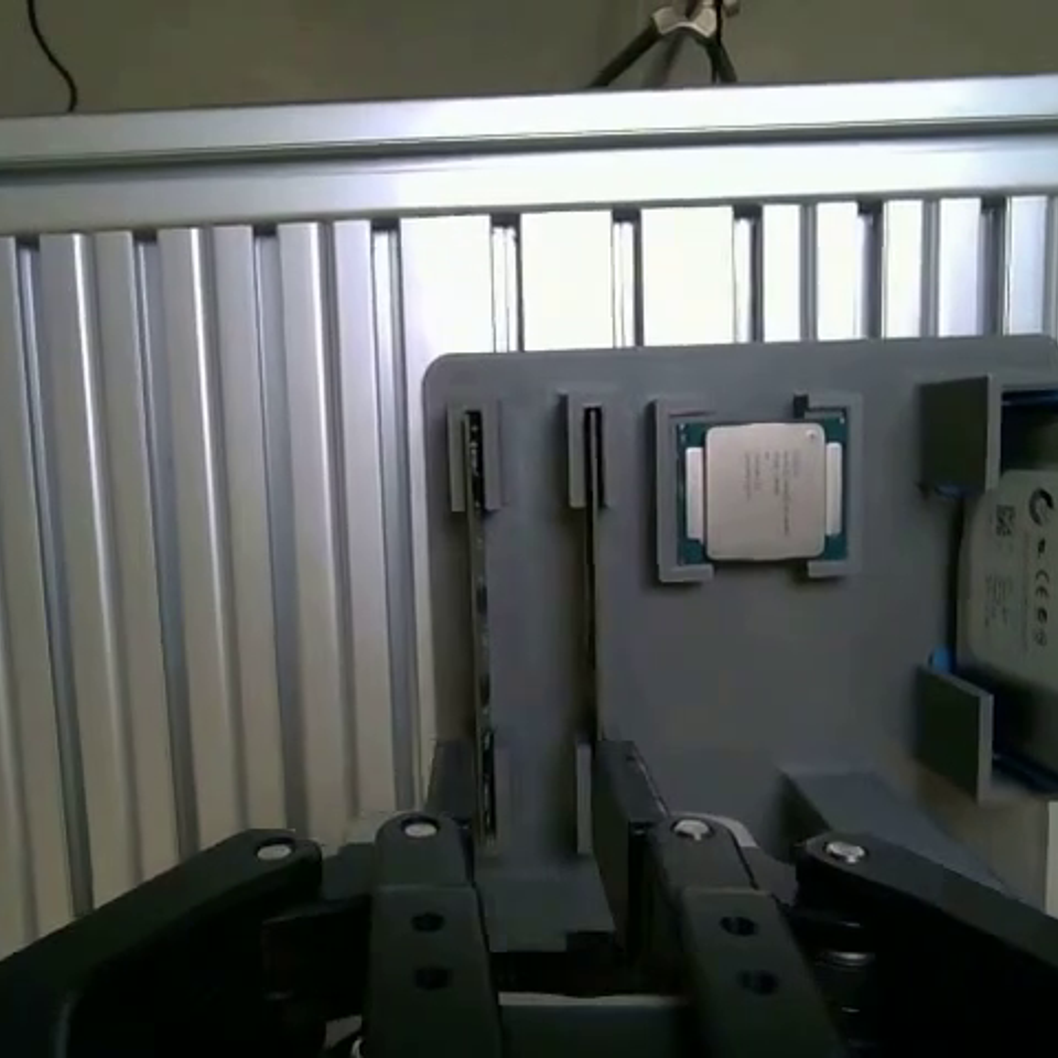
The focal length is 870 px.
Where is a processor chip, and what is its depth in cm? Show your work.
Location: (768, 505)
Opposite edges: (702, 491), (840, 491)
Size in the image = 840 − 702 = 138 px
True size ≈ 4.4 cm
Depth = focal length × true size / size in the image = 870 × 4.4 / 138 = 27.7 cm
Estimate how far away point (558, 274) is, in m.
0.288
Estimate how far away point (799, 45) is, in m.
1.004
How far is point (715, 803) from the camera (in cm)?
29.5
